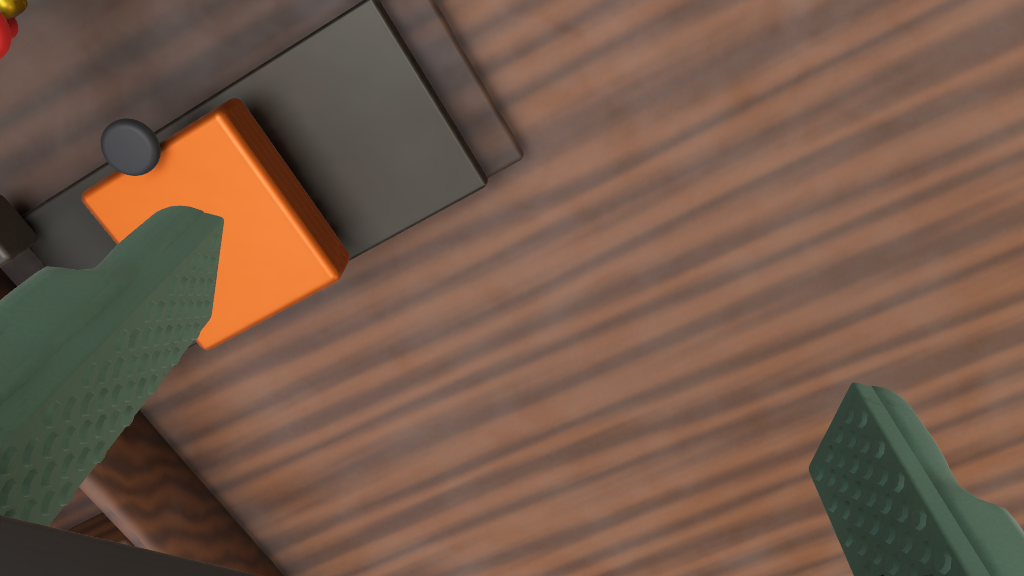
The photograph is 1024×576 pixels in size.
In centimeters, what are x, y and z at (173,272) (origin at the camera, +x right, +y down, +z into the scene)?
(-4.9, -0.2, 12.5)

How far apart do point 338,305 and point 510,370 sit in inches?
3.97

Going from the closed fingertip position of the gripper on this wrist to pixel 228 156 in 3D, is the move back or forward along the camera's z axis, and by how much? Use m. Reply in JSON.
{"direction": "forward", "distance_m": 0.215}

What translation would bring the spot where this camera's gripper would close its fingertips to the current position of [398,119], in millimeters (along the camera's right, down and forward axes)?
(-56, -88, 250)

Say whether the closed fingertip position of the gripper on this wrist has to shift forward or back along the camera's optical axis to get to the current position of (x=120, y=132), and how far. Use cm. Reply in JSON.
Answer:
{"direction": "forward", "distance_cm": 20.3}

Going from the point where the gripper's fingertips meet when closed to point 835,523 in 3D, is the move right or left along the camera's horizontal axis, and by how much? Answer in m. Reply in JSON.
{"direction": "right", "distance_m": 0.050}

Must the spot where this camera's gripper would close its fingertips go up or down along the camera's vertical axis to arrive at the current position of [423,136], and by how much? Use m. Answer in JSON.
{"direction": "up", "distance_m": 0.081}

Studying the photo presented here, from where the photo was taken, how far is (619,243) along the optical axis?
449 millimetres

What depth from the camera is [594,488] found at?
1.695 ft

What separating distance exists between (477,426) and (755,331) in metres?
0.165

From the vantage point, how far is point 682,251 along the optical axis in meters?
0.450

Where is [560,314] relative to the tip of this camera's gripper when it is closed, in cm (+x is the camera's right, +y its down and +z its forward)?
(2.3, 0.4, 31.6)

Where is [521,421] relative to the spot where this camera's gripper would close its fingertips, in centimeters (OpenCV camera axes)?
(0.2, 6.6, 34.6)

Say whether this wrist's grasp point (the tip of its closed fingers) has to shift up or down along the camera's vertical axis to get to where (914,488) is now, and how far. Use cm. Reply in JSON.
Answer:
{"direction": "down", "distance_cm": 1.8}

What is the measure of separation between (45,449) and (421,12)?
1.080 ft

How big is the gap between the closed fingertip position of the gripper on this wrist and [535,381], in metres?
0.337

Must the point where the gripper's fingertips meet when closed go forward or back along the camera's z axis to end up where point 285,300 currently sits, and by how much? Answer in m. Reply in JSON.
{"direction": "forward", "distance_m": 0.243}

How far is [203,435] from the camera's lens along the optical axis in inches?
20.17

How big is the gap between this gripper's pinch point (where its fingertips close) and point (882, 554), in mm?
64

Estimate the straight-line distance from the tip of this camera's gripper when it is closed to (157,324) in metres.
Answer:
0.061
